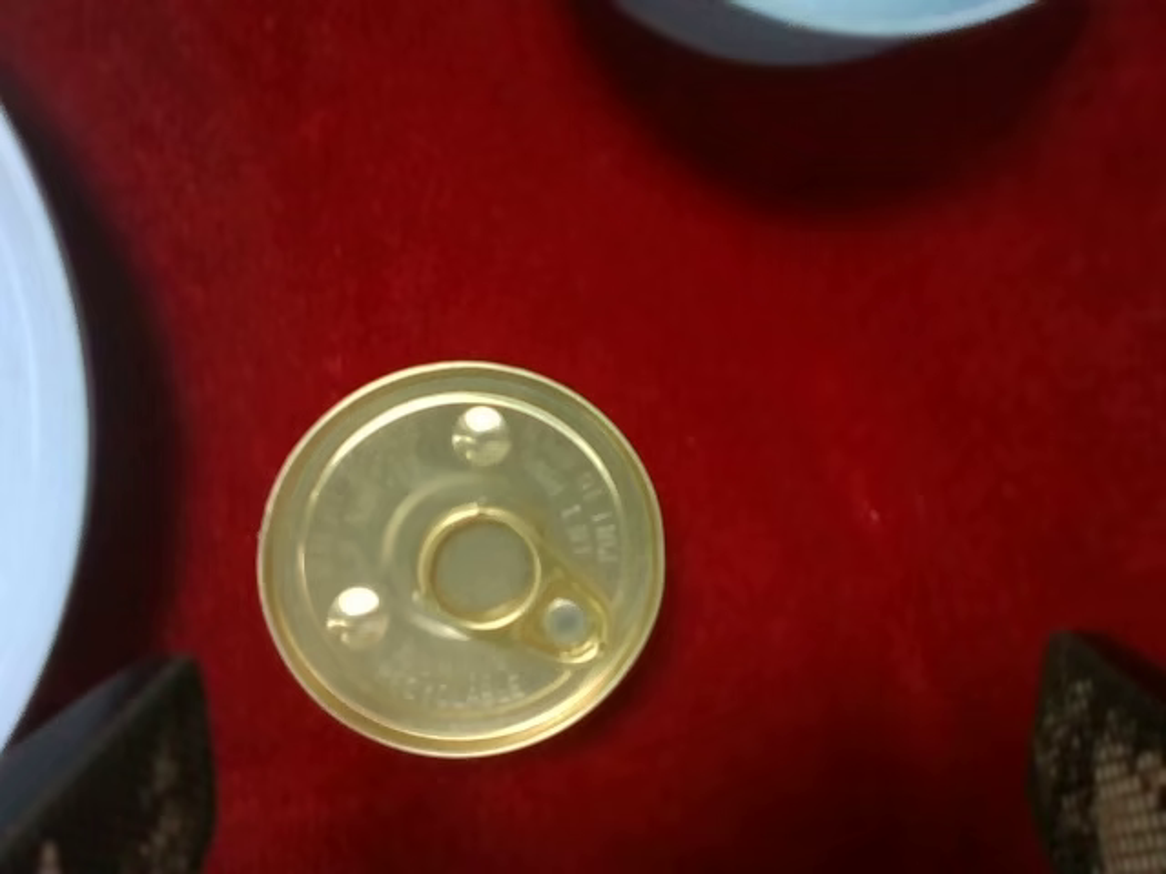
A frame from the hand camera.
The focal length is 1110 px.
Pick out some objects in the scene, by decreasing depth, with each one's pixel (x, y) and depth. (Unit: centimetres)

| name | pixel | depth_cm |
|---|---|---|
| white plate | [44, 428] | 18.3 |
| gold tin can | [458, 559] | 18.2 |

